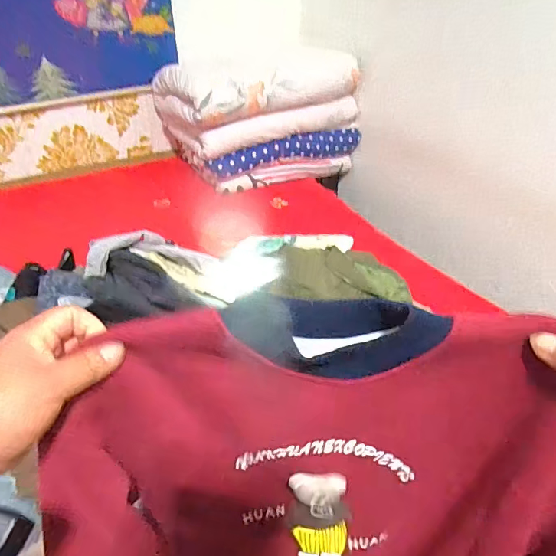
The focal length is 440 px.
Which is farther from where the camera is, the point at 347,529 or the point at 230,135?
the point at 230,135

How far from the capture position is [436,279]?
1255 millimetres

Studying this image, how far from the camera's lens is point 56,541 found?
0.332 metres

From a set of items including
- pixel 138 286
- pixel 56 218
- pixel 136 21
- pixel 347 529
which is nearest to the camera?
pixel 347 529

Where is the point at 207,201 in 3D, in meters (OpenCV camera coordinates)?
(-0.269, -0.295, 1.677)

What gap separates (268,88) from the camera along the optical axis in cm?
154.8

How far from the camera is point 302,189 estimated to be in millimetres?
1767

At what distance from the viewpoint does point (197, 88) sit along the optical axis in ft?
4.664

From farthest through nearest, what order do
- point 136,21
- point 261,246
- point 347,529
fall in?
point 136,21
point 261,246
point 347,529

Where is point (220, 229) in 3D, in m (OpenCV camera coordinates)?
(-0.226, -0.190, 1.712)

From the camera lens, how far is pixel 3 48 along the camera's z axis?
4.945ft

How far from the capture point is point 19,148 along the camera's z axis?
1.672 meters

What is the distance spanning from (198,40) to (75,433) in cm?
179.7

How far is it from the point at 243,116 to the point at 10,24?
84.2 cm

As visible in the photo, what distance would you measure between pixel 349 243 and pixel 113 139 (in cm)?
121.0

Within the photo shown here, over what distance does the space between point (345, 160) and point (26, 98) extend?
1274 mm

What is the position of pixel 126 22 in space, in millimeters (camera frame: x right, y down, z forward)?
(-564, -953, 1633)

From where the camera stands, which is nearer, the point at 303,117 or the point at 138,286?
the point at 138,286

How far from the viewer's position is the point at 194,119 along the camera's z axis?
1.481 metres

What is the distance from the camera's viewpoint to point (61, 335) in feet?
0.991

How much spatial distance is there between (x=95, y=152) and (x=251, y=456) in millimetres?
1758

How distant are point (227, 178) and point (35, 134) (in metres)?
0.761

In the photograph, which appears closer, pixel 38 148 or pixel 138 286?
pixel 138 286
